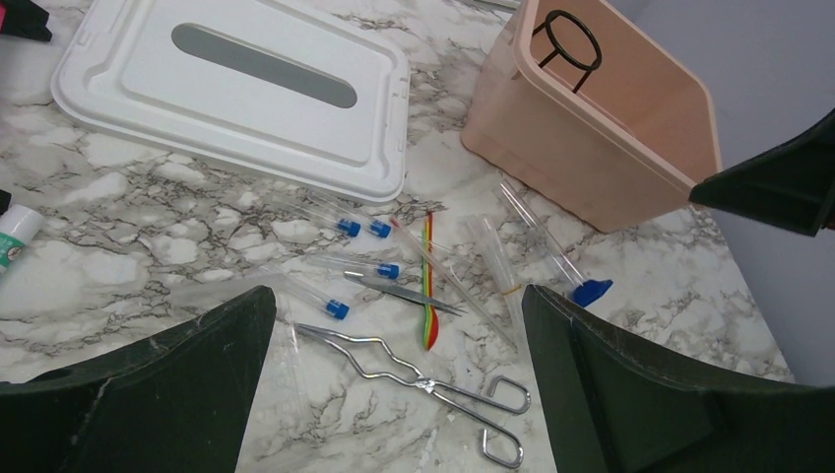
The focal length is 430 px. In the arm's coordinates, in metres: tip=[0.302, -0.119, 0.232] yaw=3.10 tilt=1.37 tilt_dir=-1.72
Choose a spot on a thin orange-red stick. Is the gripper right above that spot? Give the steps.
Thin orange-red stick: pixel (429, 266)
Where the gripper would land: (282, 383)
Gap right in the picture ≈ 0.126 m
Gap up in the picture ≈ 0.118 m
Picture right, in the arm's axes = (cos(yaw), sin(yaw)) = (cos(3.10), sin(3.10)) = (-0.999, 0.042)
Picture up, in the arm's axes = (-sin(yaw), cos(yaw)) = (-0.042, -0.999)
Move = gap right × picture right + gap up × picture up = 0.126 × (-0.999, 0.042) + 0.118 × (-0.042, -0.999) = (-0.131, -0.113) m
Goal = tip + move = (0.302, -0.119) + (-0.131, -0.113) = (0.171, -0.232) m
Distance to move = √((-0.131)² + (-0.113)²) = 0.173 m
Lined up (within 0.02 m)? 0.173 ≥ 0.02, so no
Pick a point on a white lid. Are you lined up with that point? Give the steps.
White lid: pixel (236, 89)
Where the gripper would land: (282, 383)
Gap right in the picture ≈ -0.078 m
Gap up in the picture ≈ 0.244 m
Picture right, in the arm's axes = (cos(yaw), sin(yaw)) = (cos(3.10), sin(3.10)) = (-0.999, 0.042)
Picture up, in the arm's axes = (-sin(yaw), cos(yaw)) = (-0.042, -0.999)
Move = gap right × picture right + gap up × picture up = -0.078 × (-0.999, 0.042) + 0.244 × (-0.042, -0.999) = (0.068, -0.247) m
Goal = tip + move = (0.302, -0.119) + (0.068, -0.247) = (0.370, -0.366) m
Distance to move = √(0.068² + (-0.247)²) = 0.256 m
Lined up (within 0.02 m)? 0.256 ≥ 0.02, so no
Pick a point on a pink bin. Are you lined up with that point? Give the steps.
Pink bin: pixel (591, 168)
Where the gripper would land: (282, 383)
Gap right in the picture ≈ 0.265 m
Gap up in the picture ≈ 0.216 m
Picture right, in the arm's axes = (cos(yaw), sin(yaw)) = (cos(3.10), sin(3.10)) = (-0.999, 0.042)
Picture up, in the arm's axes = (-sin(yaw), cos(yaw)) = (-0.042, -0.999)
Move = gap right × picture right + gap up × picture up = 0.265 × (-0.999, 0.042) + 0.216 × (-0.042, -0.999) = (-0.274, -0.205) m
Goal = tip + move = (0.302, -0.119) + (-0.274, -0.205) = (0.028, -0.324) m
Distance to move = √((-0.274)² + (-0.205)²) = 0.342 m
Lined up (within 0.02 m)? 0.342 ≥ 0.02, so no
